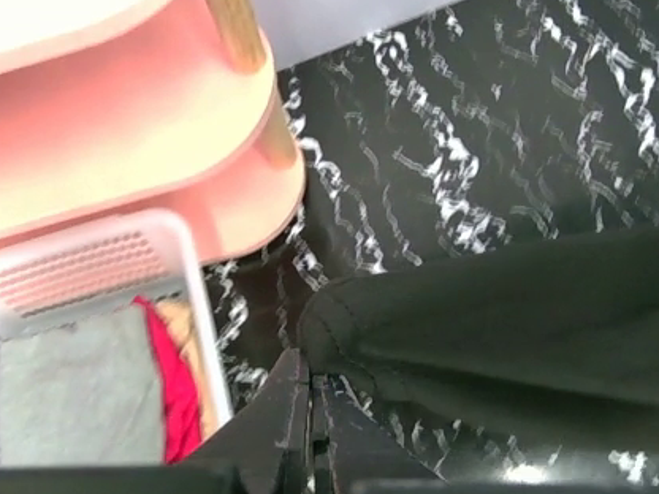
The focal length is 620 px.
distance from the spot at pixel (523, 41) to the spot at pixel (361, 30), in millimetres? Roughly 184 millimetres.
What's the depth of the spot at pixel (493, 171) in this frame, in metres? Roughly 0.661 metres.
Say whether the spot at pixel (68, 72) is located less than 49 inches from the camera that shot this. Yes.
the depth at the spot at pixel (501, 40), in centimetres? Roughly 71.8 centimetres.
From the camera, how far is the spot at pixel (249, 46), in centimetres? Roughly 47.8 centimetres.
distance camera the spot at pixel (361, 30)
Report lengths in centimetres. Roughly 73.3 centimetres.
